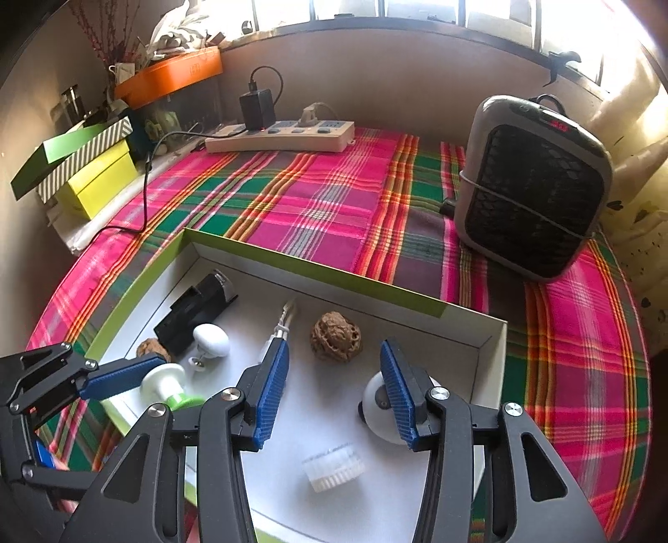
1. Which of these two is further from the camera: pixel (141, 300), the grey heater? Format: JSON
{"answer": "pixel (141, 300)"}
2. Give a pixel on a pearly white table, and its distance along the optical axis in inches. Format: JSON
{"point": null, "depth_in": null}
3. Distance of the power strip from the lens (inches)? Format: JSON
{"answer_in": 12.9}
4. What's the as-the-crow-flies distance from pixel (362, 76) to the walnut at pixel (336, 336) (inches)? Format: JSON
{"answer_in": 18.1}
5. Where in the image do you see a plaid cloth, and how far from the camera (in inches)? Format: JSON
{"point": [317, 201], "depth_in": 9.8}
